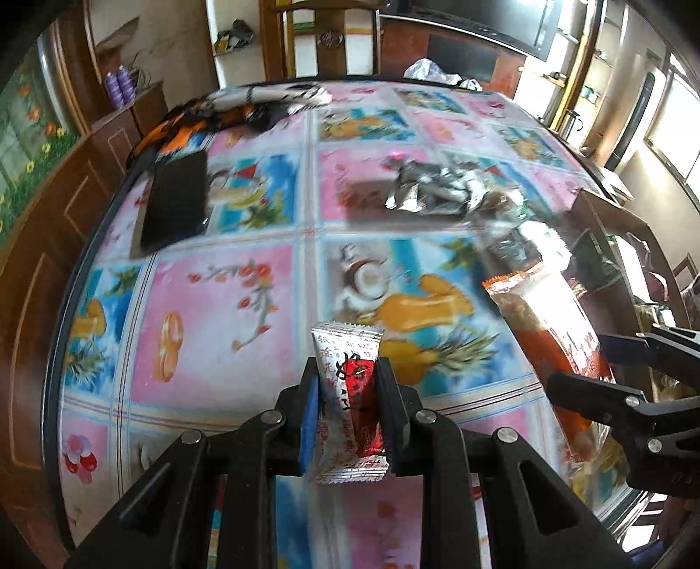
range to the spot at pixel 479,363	16 centimetres
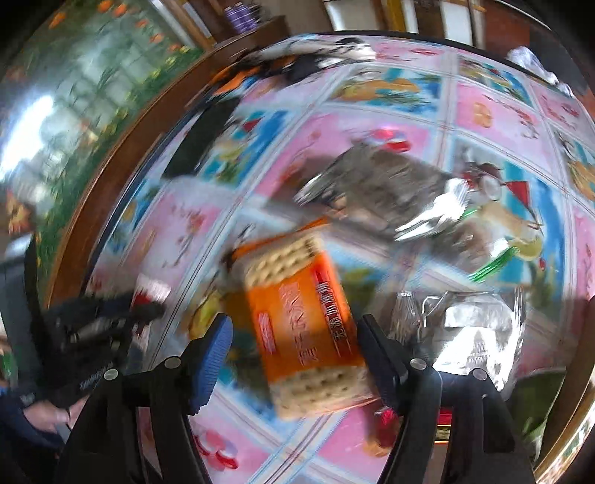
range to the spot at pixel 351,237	15 centimetres
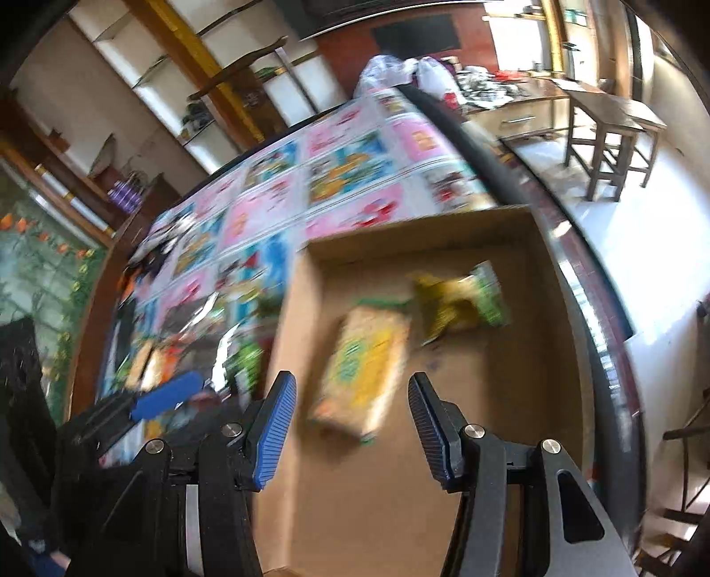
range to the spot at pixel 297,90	83 centimetres
